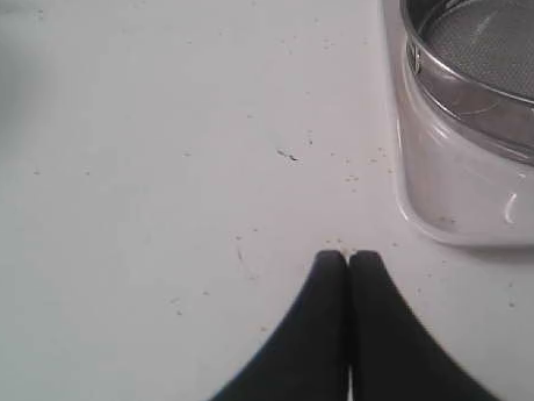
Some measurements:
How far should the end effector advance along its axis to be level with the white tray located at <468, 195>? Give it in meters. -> Close to 0.169 meters.
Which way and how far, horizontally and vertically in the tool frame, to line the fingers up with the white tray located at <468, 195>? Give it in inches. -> You'd move 2.6 inches right and 2.4 inches down.
